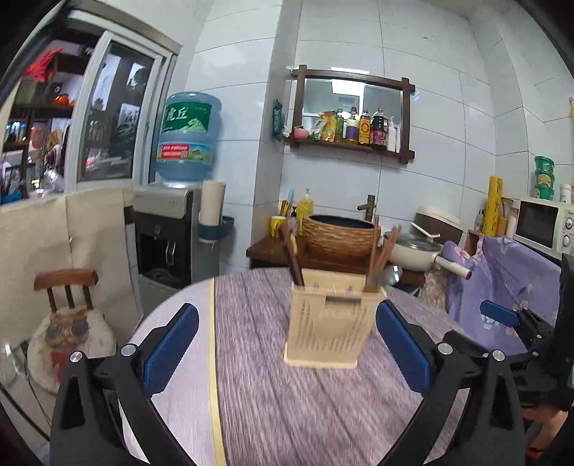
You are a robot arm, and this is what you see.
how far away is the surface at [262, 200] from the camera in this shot Around 41.9 in
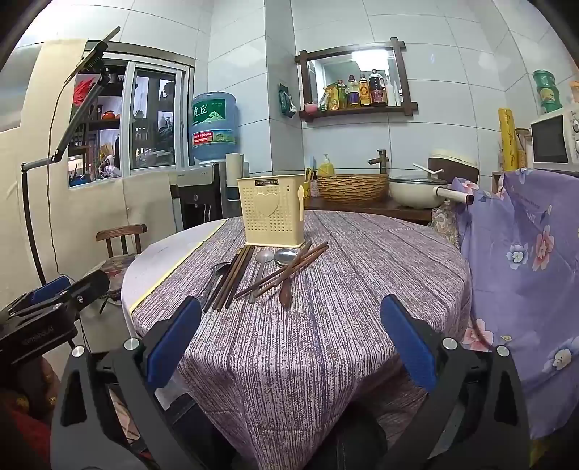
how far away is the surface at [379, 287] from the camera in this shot Around 11.3 in
